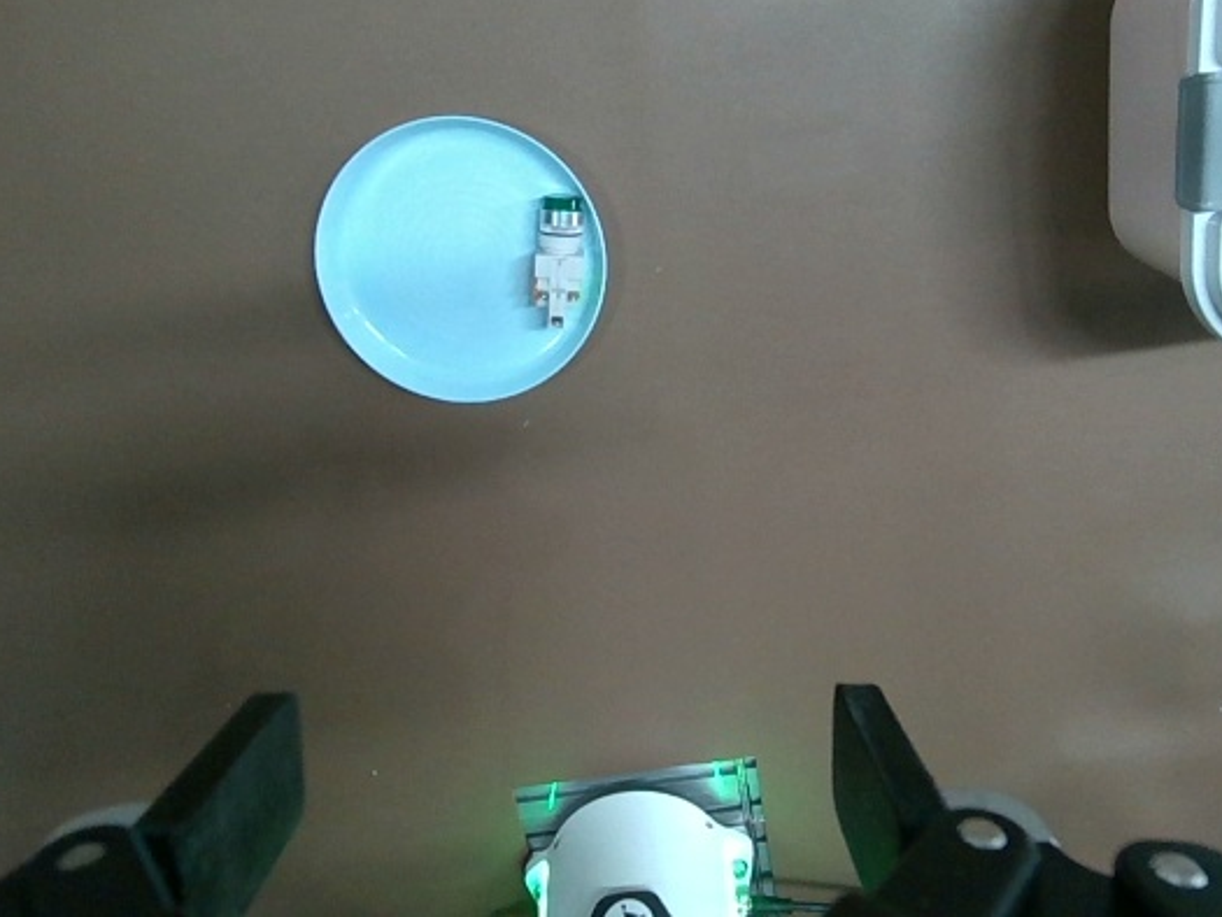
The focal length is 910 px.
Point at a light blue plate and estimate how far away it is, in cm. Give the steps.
Position in the image: (427, 229)
Opposite edges: (357, 154), (564, 362)
Size in the image = sqrt((564 - 357)**2 + (362 - 154)**2) = 293 px
Actual size ~ 18.4 cm
Depth = focal length * actual size / size in the image = 910 * 18.4 / 293 = 57.1 cm
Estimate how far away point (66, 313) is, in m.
0.597
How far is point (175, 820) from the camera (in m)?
0.114
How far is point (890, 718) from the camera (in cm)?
13.4
